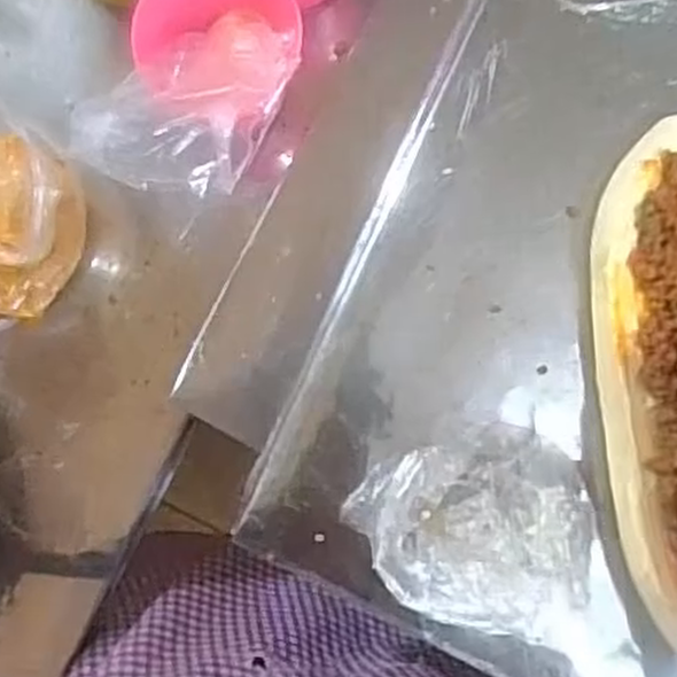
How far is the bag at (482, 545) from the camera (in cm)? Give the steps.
Edge pixels: (340, 514), (593, 514)
Real size ≈ 10.5 cm
Size in pixels = 593 - 340 = 253 px
Focal length ≈ 890 px
Distance from the camera = focal length * real size / size in pixels = 890 * 10.5 / 253 = 36.9 cm
